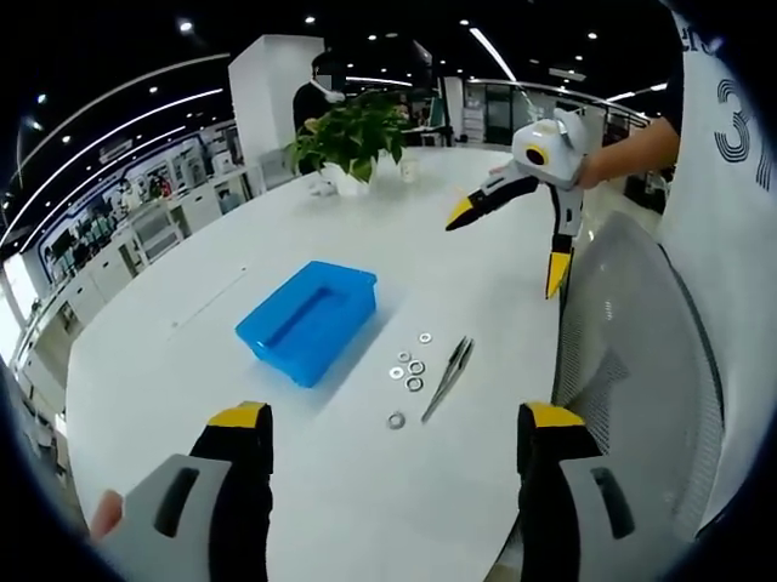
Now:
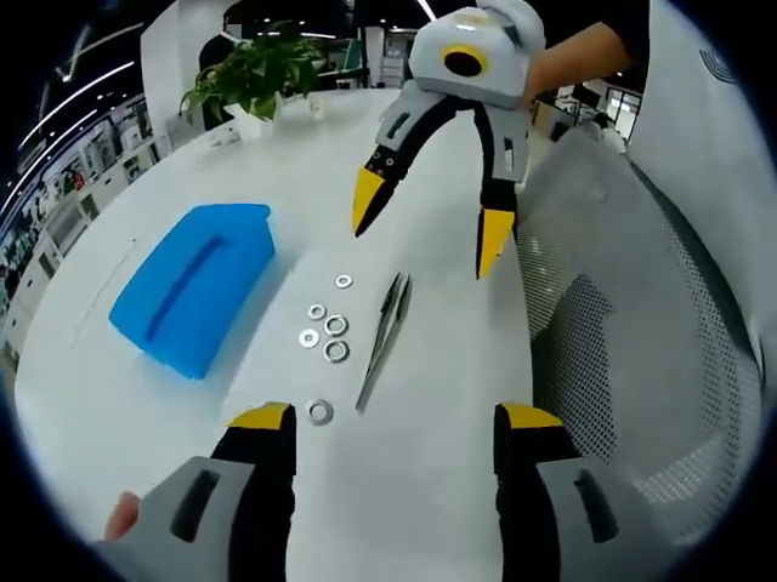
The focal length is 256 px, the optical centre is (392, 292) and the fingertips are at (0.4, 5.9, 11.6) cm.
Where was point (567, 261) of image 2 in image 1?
[598, 338]
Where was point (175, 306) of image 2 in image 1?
[291, 332]
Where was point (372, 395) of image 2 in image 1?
[434, 413]
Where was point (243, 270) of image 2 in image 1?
[353, 320]
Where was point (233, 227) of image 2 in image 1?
[344, 284]
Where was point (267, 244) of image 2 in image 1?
[371, 303]
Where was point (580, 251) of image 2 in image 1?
[611, 321]
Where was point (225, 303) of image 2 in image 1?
[334, 339]
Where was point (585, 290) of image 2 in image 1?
[609, 359]
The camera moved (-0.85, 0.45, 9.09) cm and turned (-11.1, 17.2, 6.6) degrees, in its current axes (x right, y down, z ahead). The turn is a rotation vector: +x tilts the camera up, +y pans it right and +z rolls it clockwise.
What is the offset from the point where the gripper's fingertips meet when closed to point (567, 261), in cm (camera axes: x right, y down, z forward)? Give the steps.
In image 1: (598, 338)
Lens distortion: too large to triangulate
Depth by eye ≈ 23.4 cm
Right of the camera ≈ 19.3 cm
Down from the camera ≈ -3.4 cm
Offset = (right, down, depth) - fingertips = (19.3, -3.4, 23.4) - (0.4, 5.9, 11.6) = (18.9, -9.3, 11.8) cm
Is that point where the fingertips would close? no
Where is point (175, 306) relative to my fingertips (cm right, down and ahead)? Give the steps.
In image 1: (291, 332)
Lens distortion: too large to triangulate
Depth by eye ≈ 19.3 cm
Right of the camera ≈ -22.4 cm
Down from the camera ≈ 1.4 cm
Offset = (right, down, depth) - fingertips = (-22.4, 1.4, 19.3) - (0.4, 5.9, 11.6) = (-22.8, -4.5, 7.7) cm
Is that point where the fingertips would close? no
